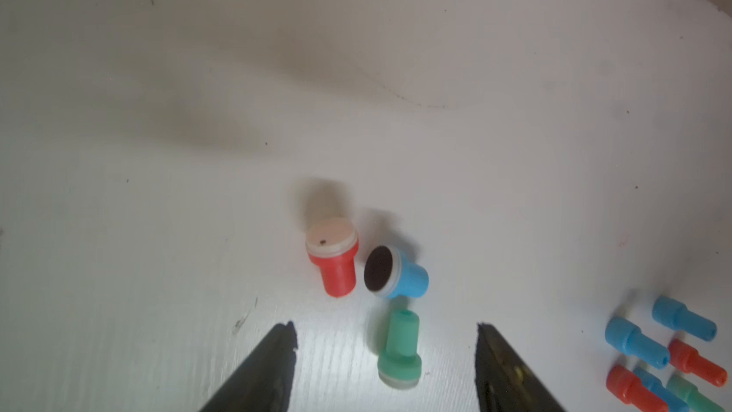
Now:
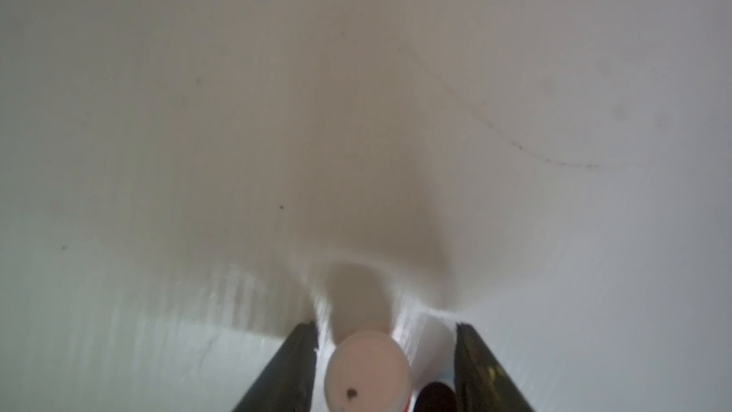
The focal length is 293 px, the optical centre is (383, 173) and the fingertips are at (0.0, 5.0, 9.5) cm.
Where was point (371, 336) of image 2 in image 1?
[331, 217]
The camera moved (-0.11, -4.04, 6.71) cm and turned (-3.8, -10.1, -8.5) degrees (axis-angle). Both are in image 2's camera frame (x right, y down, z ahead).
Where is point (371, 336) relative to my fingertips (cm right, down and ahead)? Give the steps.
In image 1: (331, 217)
Lens distortion: small
Corrected for the turn = (331, 217) rotated by (3.8, 10.1, 8.5) degrees = (379, 193)
Parallax in y = 193 − 336 = -143 px
Pixels from centre = 193 − 173 = 20 px
Depth = (focal length × move down − pixels from centre × move ahead) / parallax = (293 × (-4.04) − 20 × 6.71) / (-143) = (-1183.72 − 134.2) / (-143) = -1317.92 / (-143) = 9.2 cm
Right of the camera ≈ -0.4 cm
Down from the camera ≈ 4.8 cm
Offset = (right, down, depth) − fingertips = (-0.4, 4.8, 9.2) − (0.0, 5.0, 9.5) = (-0.4, -0.2, -0.3) cm
Between the fingers? yes
